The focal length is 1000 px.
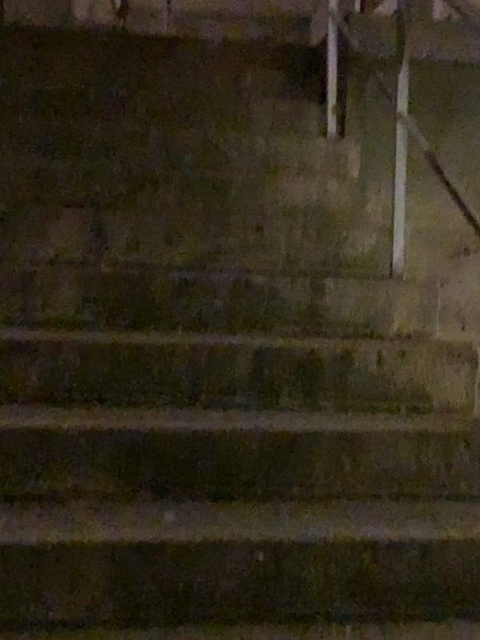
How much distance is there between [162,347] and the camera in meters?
2.64

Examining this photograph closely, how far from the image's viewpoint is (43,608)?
5.93 ft

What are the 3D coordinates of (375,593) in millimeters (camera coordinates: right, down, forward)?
(264, 533, 1918)

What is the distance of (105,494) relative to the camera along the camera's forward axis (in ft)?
7.00

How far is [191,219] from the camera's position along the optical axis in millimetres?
3343

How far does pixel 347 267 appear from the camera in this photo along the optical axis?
124 inches

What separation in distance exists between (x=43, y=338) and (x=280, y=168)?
1481mm

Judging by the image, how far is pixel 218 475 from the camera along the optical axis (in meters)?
2.24

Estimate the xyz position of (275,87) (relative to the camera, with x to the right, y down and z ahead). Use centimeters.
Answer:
(16, -102, 453)

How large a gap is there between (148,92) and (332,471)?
249 cm

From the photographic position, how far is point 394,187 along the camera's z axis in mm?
3065

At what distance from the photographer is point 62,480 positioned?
2.16 meters

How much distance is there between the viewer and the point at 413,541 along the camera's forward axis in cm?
195

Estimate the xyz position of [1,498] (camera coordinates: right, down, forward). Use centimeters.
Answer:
(-50, 38, 209)
